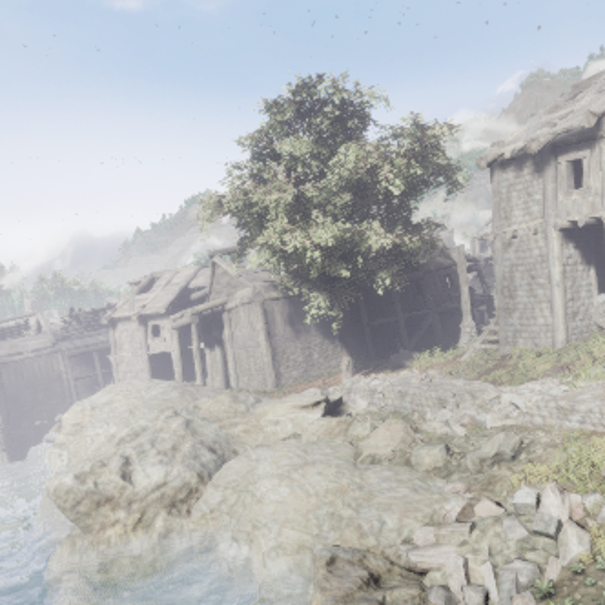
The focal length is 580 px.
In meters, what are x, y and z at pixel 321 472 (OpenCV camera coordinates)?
(0.52, 4.07, 13.73)

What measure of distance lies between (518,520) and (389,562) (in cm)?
234

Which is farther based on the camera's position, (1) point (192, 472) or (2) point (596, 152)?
(2) point (596, 152)

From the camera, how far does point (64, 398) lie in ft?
187

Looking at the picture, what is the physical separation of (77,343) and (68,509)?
43431 millimetres

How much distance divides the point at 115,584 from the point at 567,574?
10.5 m

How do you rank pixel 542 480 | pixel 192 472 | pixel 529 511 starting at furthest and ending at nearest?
1. pixel 192 472
2. pixel 542 480
3. pixel 529 511

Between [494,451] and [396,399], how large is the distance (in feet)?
23.2

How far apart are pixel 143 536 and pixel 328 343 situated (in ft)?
63.1

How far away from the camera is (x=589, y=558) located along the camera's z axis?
7953mm

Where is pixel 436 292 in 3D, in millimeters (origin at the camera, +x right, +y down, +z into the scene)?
(8877, -571, 37209)

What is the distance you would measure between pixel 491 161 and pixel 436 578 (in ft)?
53.9

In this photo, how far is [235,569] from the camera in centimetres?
1335

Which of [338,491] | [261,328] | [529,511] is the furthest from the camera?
[261,328]

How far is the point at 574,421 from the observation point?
12.0 metres

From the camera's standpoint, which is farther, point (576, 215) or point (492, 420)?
point (576, 215)

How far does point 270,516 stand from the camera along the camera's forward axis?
43.1ft

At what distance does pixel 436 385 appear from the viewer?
18.5 meters

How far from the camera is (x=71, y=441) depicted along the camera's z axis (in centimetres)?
3008

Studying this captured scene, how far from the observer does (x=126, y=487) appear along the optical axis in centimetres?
1557

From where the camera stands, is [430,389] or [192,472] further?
[430,389]

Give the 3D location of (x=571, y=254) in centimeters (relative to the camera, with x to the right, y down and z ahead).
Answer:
(962, -170, 1964)

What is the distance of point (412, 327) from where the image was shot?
35884mm
